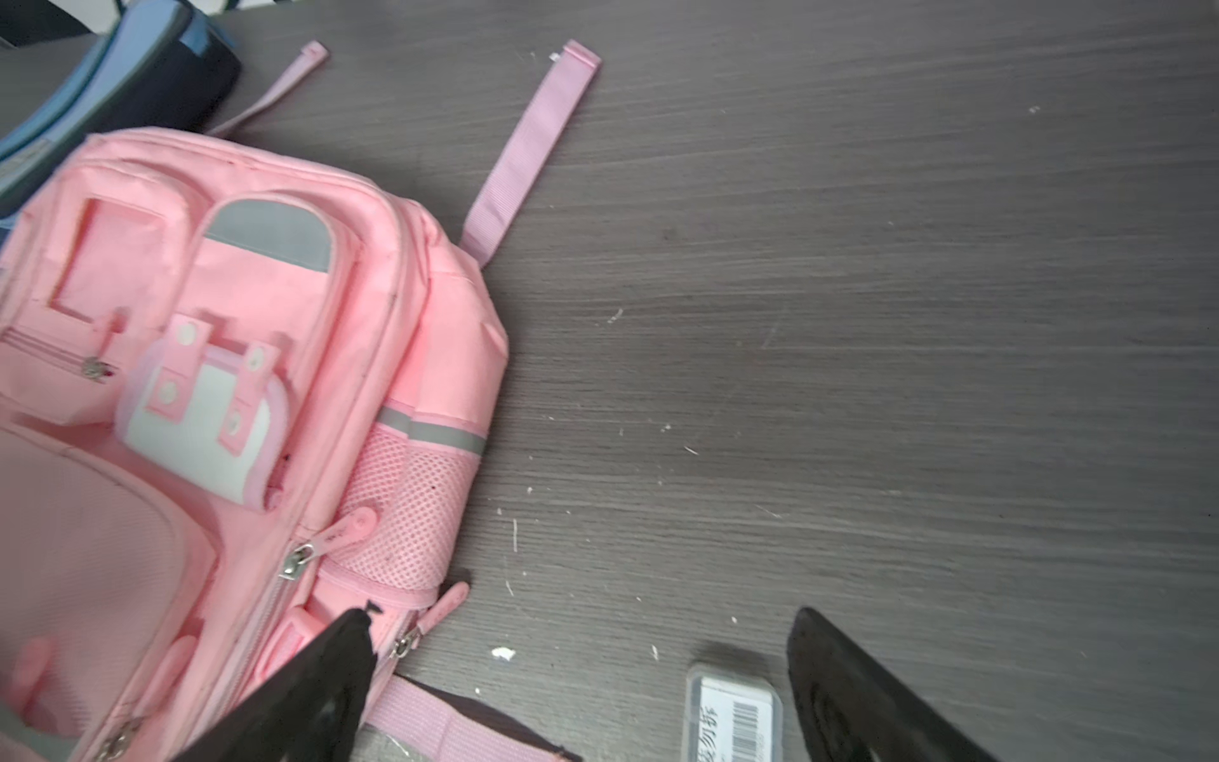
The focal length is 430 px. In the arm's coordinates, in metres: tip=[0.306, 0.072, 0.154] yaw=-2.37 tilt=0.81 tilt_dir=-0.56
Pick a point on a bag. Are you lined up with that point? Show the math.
Bag: pixel (256, 342)
Spot straight below the gripper: (648, 569)
Offset right in the image ≈ -0.195 m
Offset up in the image ≈ 0.109 m
Image right, in the arm's axes = (cos(yaw), sin(yaw)) = (cos(-2.37), sin(-2.37)) = (-0.717, -0.697)
Image up, in the arm's axes = (-sin(yaw), cos(yaw)) = (0.697, -0.717)
Move = offset right × image right + offset up × image up = -0.195 × (-0.717, -0.697) + 0.109 × (0.697, -0.717) = (0.216, 0.058) m
Target = tip + move = (0.306, 0.072) + (0.216, 0.058) = (0.522, 0.130) m
Distance to move = √(0.216² + 0.058²) = 0.224 m
Lined up (within 0.02 m)? 0.224 ≥ 0.02, so no
